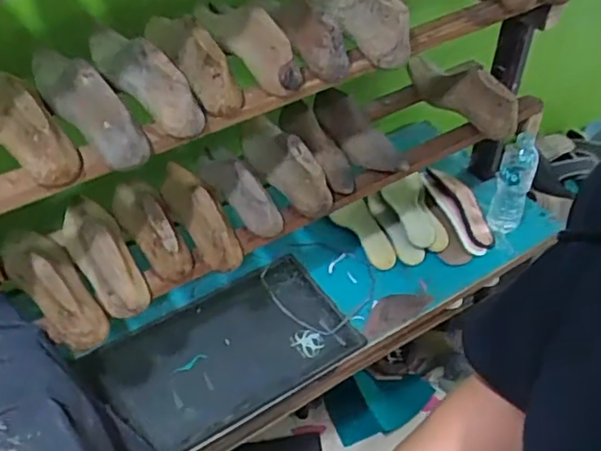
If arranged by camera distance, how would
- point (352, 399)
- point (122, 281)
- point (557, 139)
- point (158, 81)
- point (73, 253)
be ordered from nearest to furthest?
point (158, 81), point (122, 281), point (73, 253), point (352, 399), point (557, 139)

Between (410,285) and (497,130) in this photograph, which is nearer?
(497,130)

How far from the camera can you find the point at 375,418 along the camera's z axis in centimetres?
159.0

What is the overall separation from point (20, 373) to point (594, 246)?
0.664 m

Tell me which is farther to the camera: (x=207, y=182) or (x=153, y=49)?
(x=207, y=182)

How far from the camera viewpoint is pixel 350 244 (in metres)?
1.238

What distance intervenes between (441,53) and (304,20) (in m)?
0.433

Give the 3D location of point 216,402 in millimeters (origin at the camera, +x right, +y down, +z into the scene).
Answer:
(-137, 289, 995)

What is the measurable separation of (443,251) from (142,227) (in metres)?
0.598

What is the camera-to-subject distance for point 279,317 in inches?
43.55

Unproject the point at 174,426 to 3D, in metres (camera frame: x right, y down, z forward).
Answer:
(-0.198, 0.316, 0.962)

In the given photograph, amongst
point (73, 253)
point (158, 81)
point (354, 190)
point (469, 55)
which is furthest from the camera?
point (469, 55)

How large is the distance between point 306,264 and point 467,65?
1.593 ft

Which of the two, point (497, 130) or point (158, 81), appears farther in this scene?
point (497, 130)

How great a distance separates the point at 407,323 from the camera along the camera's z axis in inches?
44.06

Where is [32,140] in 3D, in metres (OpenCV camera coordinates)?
(-0.276, -0.088, 0.631)

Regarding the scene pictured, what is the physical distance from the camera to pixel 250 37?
2.533 feet

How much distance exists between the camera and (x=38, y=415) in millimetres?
697

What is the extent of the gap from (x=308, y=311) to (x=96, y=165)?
21.14 inches

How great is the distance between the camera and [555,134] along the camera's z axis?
1859 mm

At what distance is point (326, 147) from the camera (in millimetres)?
1028

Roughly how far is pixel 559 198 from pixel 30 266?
1.386m

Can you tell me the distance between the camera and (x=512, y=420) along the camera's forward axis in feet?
1.520
